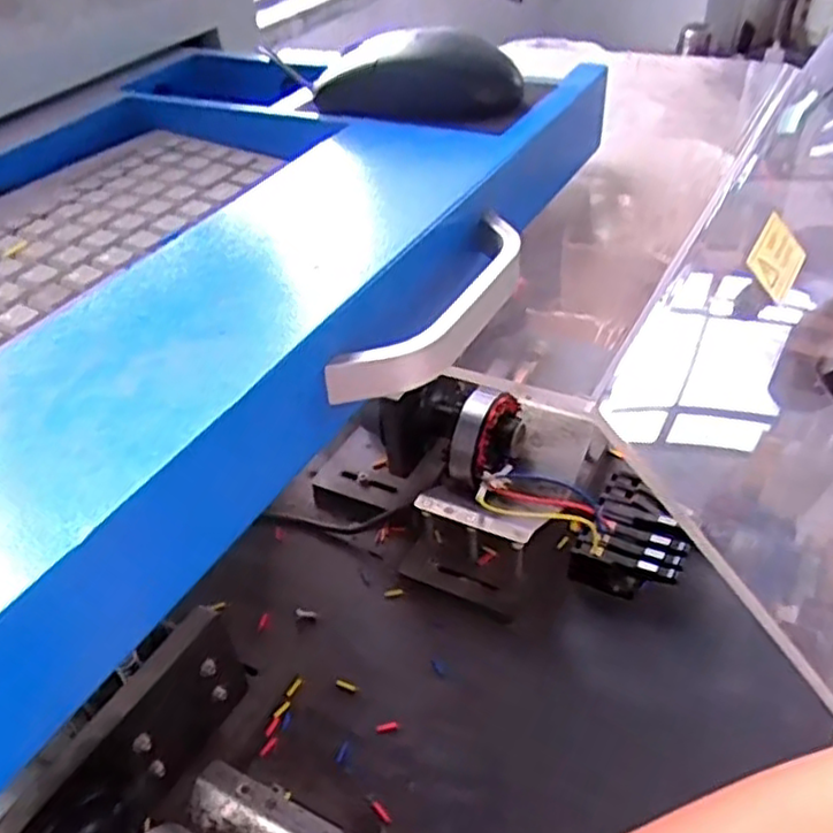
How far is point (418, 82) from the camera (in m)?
0.40
